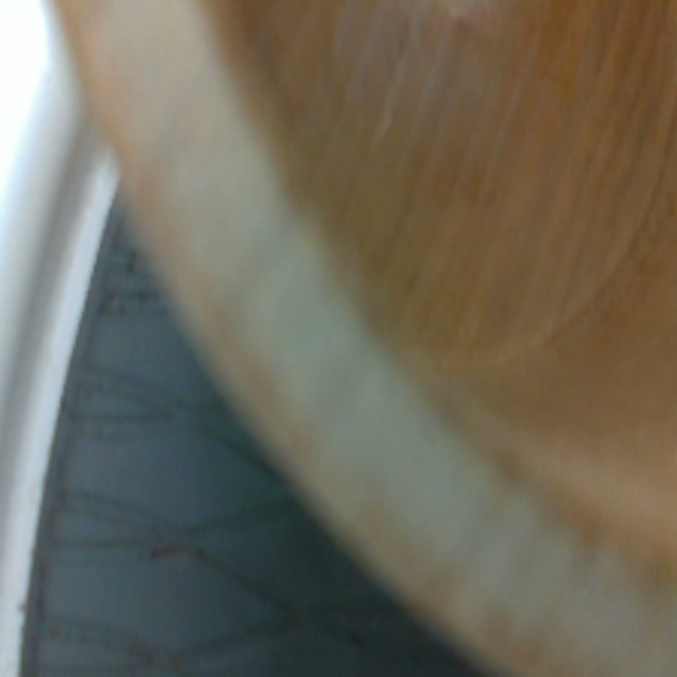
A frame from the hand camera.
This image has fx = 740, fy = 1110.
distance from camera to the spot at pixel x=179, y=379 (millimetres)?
approx. 93 mm
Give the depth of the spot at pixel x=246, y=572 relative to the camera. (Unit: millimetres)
approx. 94 mm
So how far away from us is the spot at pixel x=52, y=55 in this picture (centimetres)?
approx. 8.6 cm
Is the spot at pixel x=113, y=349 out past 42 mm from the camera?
yes
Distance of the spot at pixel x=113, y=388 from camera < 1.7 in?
no
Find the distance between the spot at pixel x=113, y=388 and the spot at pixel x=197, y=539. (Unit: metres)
approx. 0.016 m
